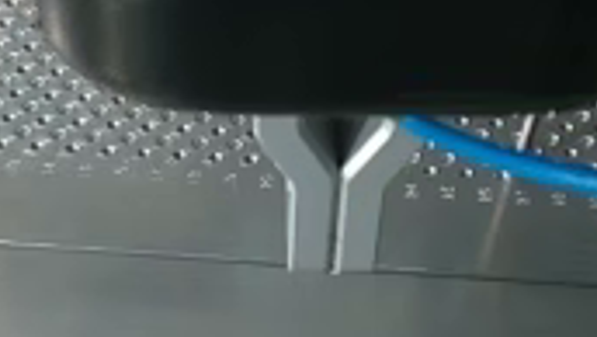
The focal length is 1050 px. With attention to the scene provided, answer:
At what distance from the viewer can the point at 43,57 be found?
0.63 metres

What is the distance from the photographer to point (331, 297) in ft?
1.73

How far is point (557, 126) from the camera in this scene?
2.018 feet

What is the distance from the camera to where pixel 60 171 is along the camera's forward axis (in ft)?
1.87

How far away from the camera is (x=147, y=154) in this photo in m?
0.58

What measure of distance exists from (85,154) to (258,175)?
97 millimetres

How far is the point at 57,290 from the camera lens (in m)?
0.52

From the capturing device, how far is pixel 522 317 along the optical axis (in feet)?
1.73

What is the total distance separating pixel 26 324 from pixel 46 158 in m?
0.11

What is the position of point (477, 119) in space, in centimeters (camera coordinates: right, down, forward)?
(10.3, -2.8, 61.6)

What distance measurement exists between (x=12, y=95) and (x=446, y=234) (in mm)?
261

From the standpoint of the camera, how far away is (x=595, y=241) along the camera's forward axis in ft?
1.84

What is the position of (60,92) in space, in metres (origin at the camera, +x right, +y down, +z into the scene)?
(-0.139, -0.045, 0.612)

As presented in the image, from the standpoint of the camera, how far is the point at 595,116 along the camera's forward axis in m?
0.62

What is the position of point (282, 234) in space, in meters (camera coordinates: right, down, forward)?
(-0.008, 0.035, 0.552)
